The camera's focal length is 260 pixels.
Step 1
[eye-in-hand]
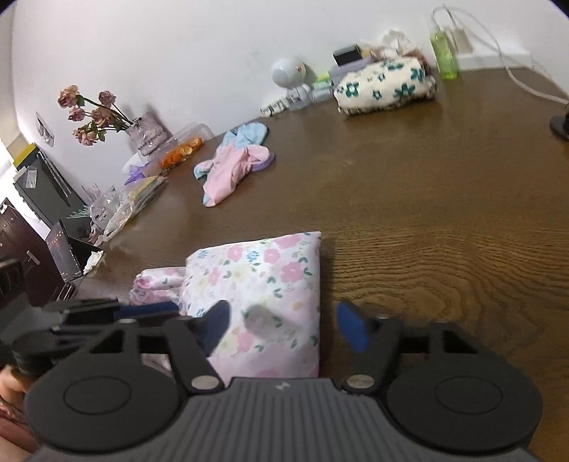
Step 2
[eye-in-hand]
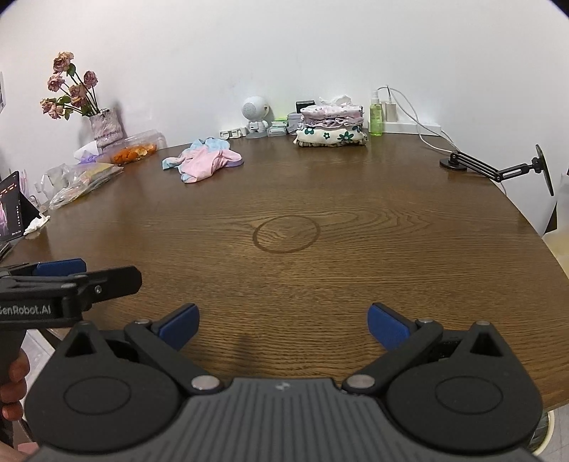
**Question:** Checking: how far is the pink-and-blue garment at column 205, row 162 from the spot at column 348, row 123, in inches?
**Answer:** 12.7

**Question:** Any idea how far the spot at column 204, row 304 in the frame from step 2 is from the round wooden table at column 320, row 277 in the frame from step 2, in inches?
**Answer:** 4.3

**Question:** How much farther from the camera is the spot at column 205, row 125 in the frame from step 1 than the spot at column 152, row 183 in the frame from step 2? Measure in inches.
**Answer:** 11.7

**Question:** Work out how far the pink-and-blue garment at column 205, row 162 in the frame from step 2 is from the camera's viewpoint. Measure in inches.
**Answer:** 20.9

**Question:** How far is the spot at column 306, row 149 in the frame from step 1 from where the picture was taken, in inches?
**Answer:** 15.3

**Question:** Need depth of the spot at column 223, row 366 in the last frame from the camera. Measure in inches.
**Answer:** 6.9

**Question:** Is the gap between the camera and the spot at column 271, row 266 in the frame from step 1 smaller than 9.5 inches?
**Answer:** Yes.

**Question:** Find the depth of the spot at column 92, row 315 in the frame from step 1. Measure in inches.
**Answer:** 7.6

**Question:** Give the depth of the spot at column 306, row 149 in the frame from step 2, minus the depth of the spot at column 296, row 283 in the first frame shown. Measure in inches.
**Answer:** 15.9

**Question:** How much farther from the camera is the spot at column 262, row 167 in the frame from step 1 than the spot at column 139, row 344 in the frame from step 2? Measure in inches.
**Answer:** 13.7

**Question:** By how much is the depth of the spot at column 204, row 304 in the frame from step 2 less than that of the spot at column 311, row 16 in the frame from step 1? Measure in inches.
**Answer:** 8.0

